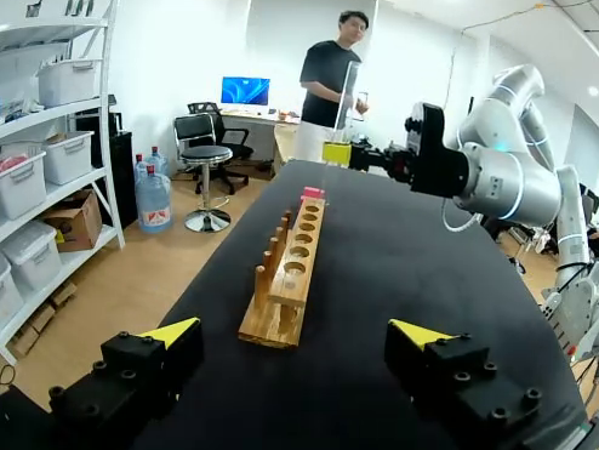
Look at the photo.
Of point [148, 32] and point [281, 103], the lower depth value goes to point [148, 32].
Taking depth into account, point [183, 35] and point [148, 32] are 1.7 ft apart.
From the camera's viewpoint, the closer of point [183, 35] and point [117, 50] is point [117, 50].
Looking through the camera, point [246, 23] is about 7.7 ft away.
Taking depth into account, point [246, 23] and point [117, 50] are 5.7 ft apart.
